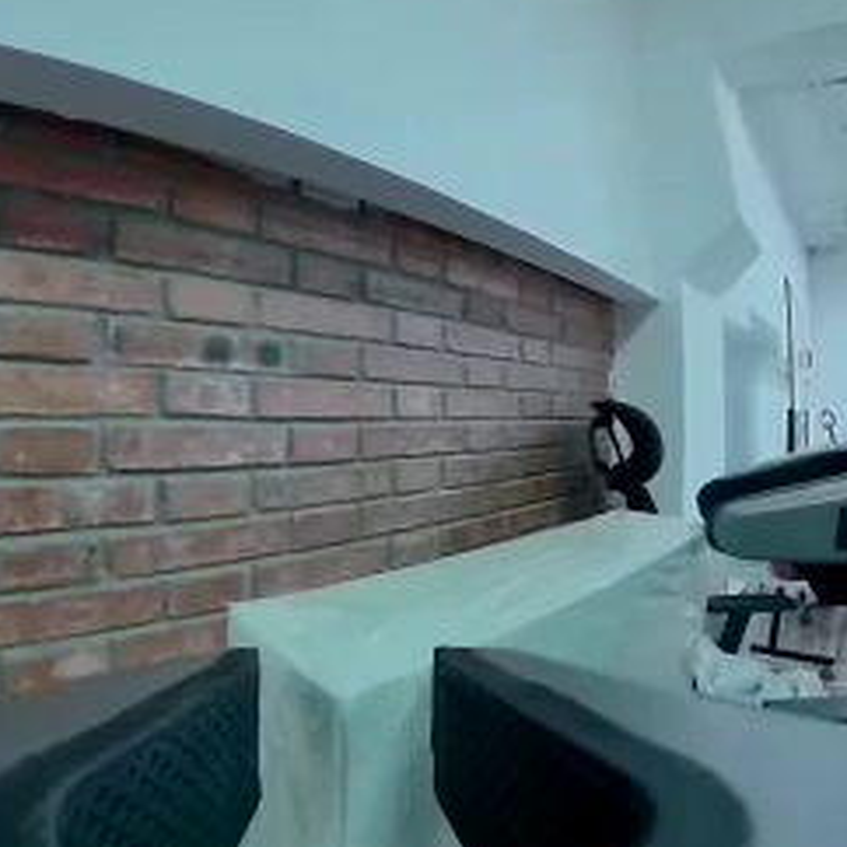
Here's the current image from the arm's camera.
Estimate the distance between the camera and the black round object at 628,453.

Its depth is about 40.9 inches.

